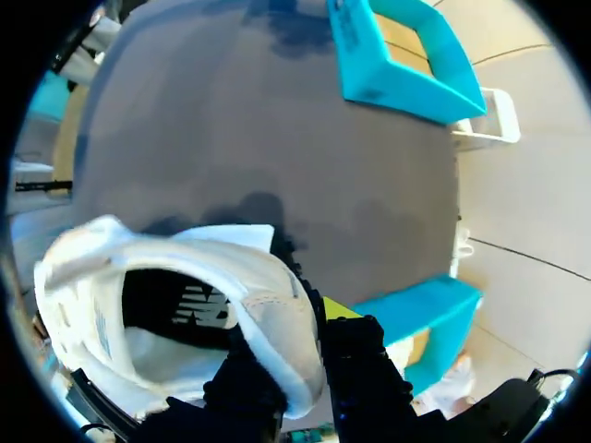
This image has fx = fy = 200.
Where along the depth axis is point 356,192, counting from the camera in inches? about 13.2 in
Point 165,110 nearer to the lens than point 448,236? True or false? true
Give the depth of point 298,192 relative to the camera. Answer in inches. about 12.2 in
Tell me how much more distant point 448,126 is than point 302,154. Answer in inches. about 2.6 in
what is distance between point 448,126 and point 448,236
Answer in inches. about 11.7 in
